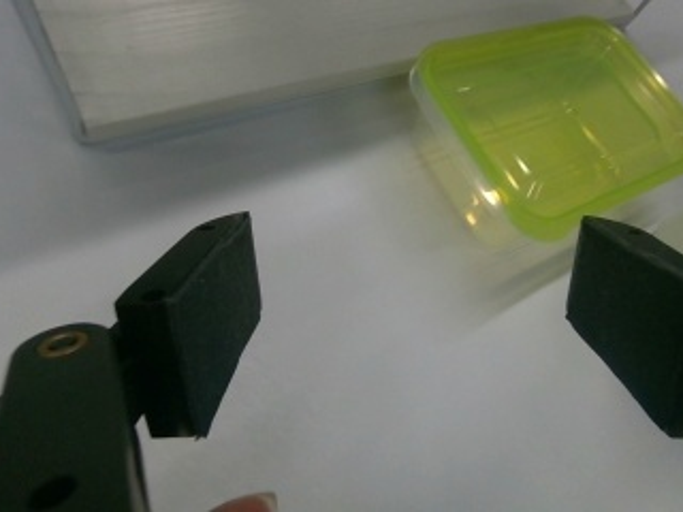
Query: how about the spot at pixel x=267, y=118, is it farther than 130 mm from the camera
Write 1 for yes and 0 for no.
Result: 1
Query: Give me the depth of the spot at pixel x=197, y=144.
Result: About 229 mm.
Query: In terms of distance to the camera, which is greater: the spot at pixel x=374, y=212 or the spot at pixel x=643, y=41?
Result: The spot at pixel x=643, y=41.
